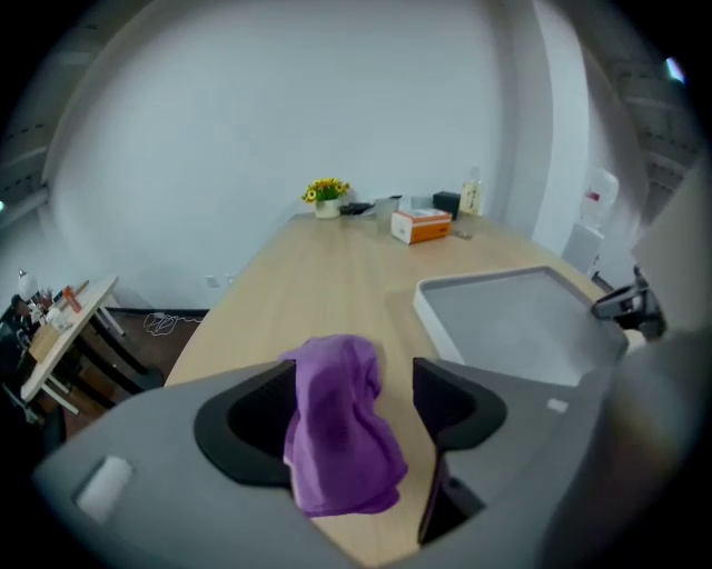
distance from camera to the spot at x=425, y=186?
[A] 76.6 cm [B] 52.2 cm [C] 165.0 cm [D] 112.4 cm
[A]
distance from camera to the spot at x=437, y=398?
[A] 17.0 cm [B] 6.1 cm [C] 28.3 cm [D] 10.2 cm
[B]
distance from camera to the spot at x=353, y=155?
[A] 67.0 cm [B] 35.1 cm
[A]
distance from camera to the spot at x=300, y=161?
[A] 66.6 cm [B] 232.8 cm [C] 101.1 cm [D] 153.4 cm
[A]
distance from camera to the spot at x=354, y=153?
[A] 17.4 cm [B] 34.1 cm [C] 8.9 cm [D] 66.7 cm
[D]
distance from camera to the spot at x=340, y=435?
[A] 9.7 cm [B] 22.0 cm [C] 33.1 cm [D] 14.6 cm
[A]
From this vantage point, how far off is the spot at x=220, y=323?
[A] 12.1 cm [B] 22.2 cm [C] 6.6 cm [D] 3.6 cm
[B]
